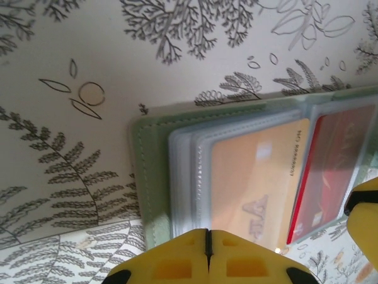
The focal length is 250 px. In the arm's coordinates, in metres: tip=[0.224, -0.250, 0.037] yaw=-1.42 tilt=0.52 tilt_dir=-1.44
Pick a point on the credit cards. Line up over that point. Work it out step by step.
Credit cards: pixel (258, 182)
Spot straight below the gripper: (194, 224)
Error right in the picture ≈ 0.033 m
Error up in the picture ≈ 0.009 m
Picture right, in the arm's axes = (cos(yaw), sin(yaw)) = (cos(-1.42), sin(-1.42)) = (0.150, -0.989)
Picture up, in the arm's axes = (-sin(yaw), cos(yaw)) = (0.989, 0.150)
Move = error right · picture right + error up · picture up = 0.033 · (0.150, -0.989) + 0.009 · (0.989, 0.150) = (0.014, -0.031) m
New position = tip + move = (0.224, -0.250) + (0.014, -0.031) = (0.238, -0.281) m
Distance to move = √(0.014² + (-0.031)²) = 0.034 m
Lined up before moving (within 0.02 m)? 0.034 ≥ 0.02, so no
